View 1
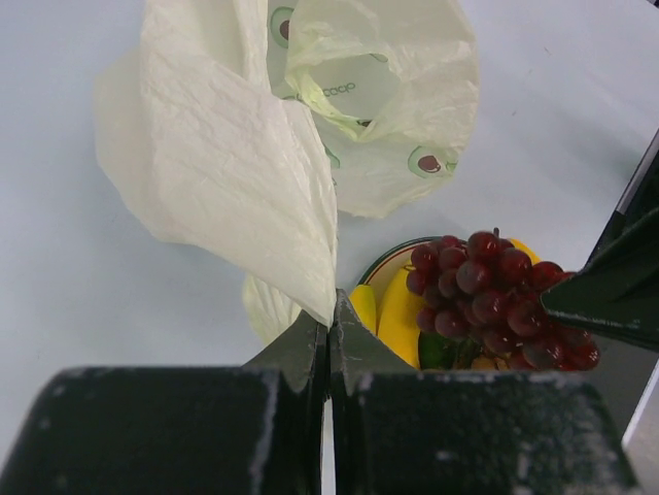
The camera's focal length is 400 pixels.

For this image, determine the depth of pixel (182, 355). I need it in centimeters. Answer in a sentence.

The depth is 37.1 cm.

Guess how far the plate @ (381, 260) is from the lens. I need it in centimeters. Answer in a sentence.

It's roughly 39.1 cm from the lens.

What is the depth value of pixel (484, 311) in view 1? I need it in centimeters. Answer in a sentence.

That's 23.5 cm.

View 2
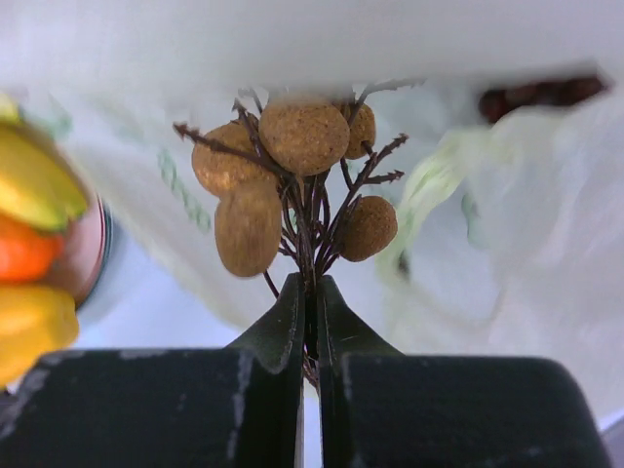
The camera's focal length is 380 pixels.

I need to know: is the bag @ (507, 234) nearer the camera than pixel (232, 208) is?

no

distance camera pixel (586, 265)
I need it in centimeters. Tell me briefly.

34.2 cm or so.

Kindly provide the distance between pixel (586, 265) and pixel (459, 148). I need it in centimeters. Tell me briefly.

Looks like 17.2 cm.

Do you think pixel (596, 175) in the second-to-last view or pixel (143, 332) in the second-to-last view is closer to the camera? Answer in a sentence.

Pixel (143, 332) in the second-to-last view is nearer the lens.

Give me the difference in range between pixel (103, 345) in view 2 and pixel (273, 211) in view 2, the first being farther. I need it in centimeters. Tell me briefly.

21.7 cm, approximately.

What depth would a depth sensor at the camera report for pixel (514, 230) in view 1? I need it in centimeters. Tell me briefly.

Close to 44.1 cm.

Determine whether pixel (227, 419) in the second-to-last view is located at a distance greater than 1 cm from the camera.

yes

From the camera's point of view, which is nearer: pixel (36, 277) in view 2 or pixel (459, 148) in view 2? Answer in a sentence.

It looks like pixel (36, 277) in view 2 is nearer.

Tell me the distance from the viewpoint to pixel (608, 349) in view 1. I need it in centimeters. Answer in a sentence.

It's 42.4 cm away.

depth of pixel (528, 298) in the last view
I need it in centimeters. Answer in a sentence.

I'd estimate 34.9 cm.

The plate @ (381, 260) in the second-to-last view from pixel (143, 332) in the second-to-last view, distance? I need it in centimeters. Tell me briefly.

Approximately 23.5 cm.

